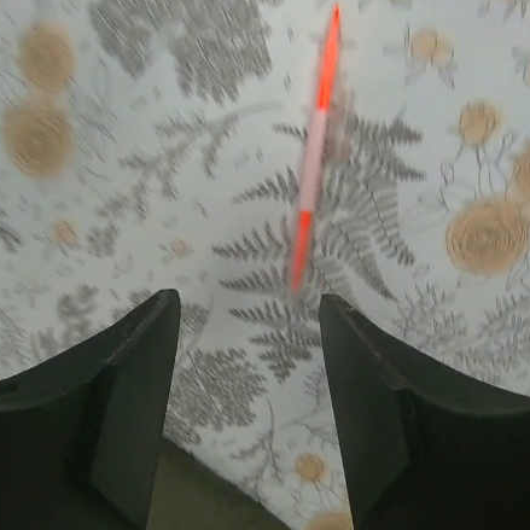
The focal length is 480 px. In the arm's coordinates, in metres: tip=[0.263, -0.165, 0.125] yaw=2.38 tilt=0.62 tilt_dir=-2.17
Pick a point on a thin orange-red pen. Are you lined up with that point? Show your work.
Thin orange-red pen: pixel (316, 132)
Spot straight below the gripper: (272, 227)
Gap right in the picture: about 0.020 m
Gap up in the picture: about 0.048 m
Picture right, in the arm's axes = (cos(yaw), sin(yaw)) = (cos(2.38), sin(2.38)) = (-0.724, 0.690)
Picture up, in the arm's axes = (-sin(yaw), cos(yaw)) = (-0.690, -0.724)
Move = gap right * picture right + gap up * picture up = 0.020 * (-0.724, 0.690) + 0.048 * (-0.690, -0.724) = (-0.048, -0.021) m
Goal = tip + move = (0.263, -0.165) + (-0.048, -0.021) = (0.215, -0.186) m
Distance to move = sqrt((-0.048)^2 + (-0.021)^2) = 0.052 m
Lined up (within 0.02 m)? 0.052 >= 0.02, so no
